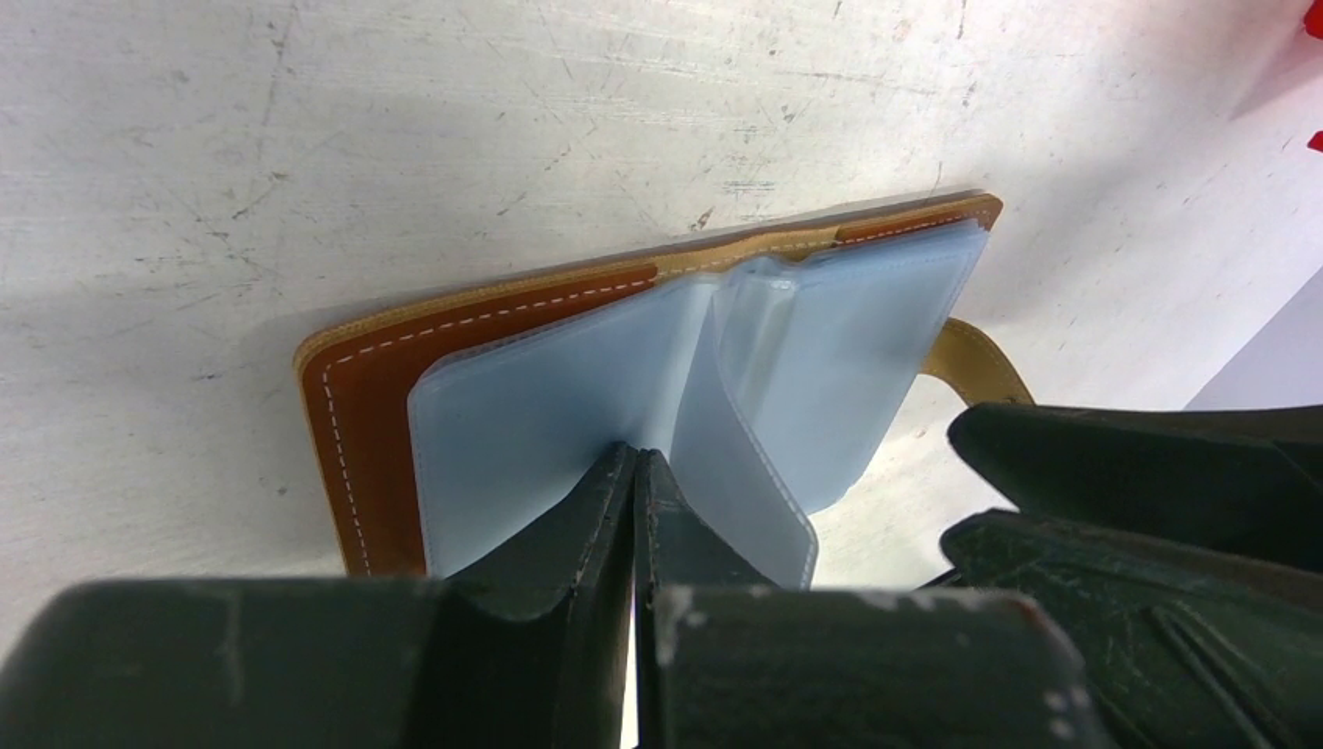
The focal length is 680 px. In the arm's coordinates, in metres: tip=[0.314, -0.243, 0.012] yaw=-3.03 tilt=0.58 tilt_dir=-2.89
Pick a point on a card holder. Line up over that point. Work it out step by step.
Card holder: at (741, 370)
Spot straight below the gripper: (623, 444)
Offset right in the image ≈ 0.023 m
Offset up in the image ≈ 0.019 m
Image right, in the arm's axes = (cos(yaw), sin(yaw)) = (cos(-3.03), sin(-3.03)) = (-0.994, -0.111)
Image up, in the arm's axes = (-sin(yaw), cos(yaw)) = (0.111, -0.994)
Move = offset right × image right + offset up × image up = 0.023 × (-0.994, -0.111) + 0.019 × (0.111, -0.994) = (-0.021, -0.021) m
Target = tip + move = (0.314, -0.243) + (-0.021, -0.021) = (0.293, -0.264) m
Distance to move = √((-0.021)² + (-0.021)²) = 0.030 m
Lined up to begin with (within 0.02 m)? 0.030 ≥ 0.02, so no
